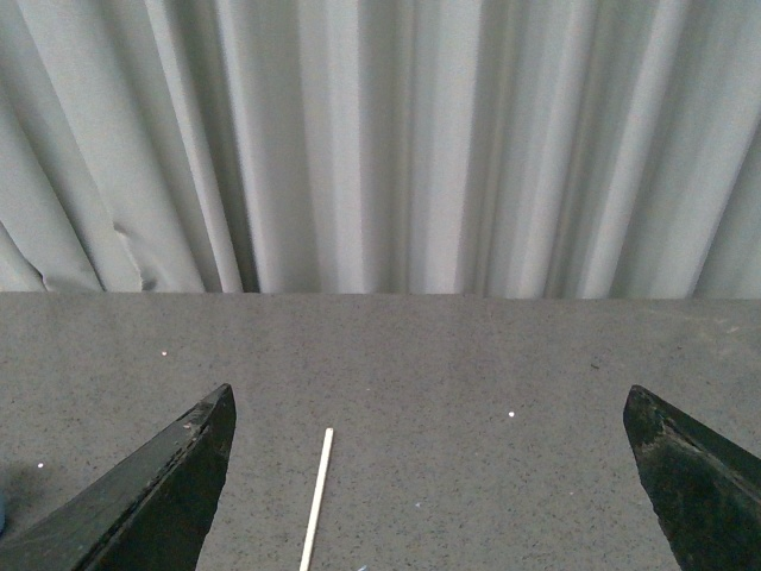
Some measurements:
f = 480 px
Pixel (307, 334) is 0 millimetres above the table.
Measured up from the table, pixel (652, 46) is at 323 millimetres.
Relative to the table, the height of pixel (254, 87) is 280 millimetres.
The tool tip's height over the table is 286 millimetres.
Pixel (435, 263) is 38 millimetres above the table.
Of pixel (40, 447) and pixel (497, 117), pixel (40, 447) is lower.
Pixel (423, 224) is 91 millimetres above the table.
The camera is 356 millimetres above the table.
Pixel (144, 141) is 219 millimetres above the table.
